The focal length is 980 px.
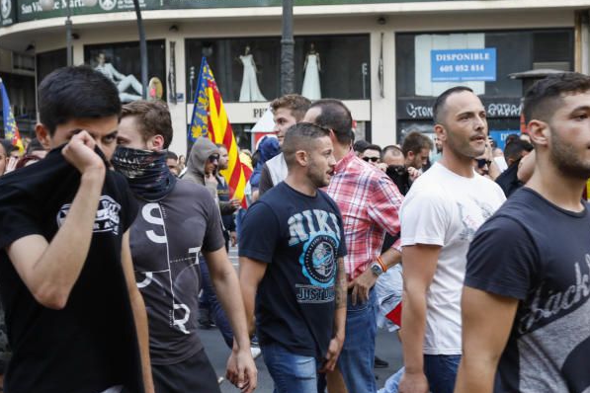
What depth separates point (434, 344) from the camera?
14.4ft

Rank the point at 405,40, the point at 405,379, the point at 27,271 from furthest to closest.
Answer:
the point at 405,40 → the point at 405,379 → the point at 27,271

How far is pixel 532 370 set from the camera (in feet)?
9.41

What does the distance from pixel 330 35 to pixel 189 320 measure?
96.4 feet

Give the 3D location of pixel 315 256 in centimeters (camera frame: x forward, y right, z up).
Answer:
(498, 11, -30)

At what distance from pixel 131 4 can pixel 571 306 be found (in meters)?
31.4

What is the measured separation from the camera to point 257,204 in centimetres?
503

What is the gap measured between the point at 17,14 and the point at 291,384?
111 ft

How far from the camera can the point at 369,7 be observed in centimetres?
3149

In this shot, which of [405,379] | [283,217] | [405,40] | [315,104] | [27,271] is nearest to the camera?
[27,271]

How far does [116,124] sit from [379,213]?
3.30 meters

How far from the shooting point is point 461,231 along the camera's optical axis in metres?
4.42

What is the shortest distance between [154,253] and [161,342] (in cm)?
38

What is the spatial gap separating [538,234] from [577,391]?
485 millimetres

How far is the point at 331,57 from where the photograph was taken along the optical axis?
33.1 m

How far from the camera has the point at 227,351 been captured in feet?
32.8

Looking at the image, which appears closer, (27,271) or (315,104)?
(27,271)

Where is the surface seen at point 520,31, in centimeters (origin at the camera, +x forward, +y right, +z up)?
(3177, 735, 540)

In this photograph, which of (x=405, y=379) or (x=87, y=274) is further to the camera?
(x=405, y=379)

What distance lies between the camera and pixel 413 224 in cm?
440

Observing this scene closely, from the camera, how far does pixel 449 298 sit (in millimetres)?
4427

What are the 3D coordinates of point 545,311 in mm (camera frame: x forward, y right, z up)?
(2839, 733, -337)

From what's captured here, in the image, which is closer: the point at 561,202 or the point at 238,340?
the point at 561,202
